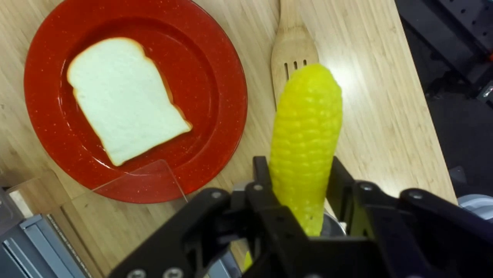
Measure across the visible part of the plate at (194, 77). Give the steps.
True span: about 25.8 cm
Edges: (26, 101), (247, 101)
Span in the image = 247 - 26 = 221 px
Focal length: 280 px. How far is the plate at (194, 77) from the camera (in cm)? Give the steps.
Depth = focal length * true span / span in the image = 280 * 25.8 / 221 = 32.7 cm
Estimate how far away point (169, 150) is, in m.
0.37
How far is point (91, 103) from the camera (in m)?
0.33
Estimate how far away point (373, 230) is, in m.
0.09
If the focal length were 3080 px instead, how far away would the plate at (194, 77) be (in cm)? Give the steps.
Depth = focal length * true span / span in the image = 3080 * 25.8 / 221 = 359.6 cm
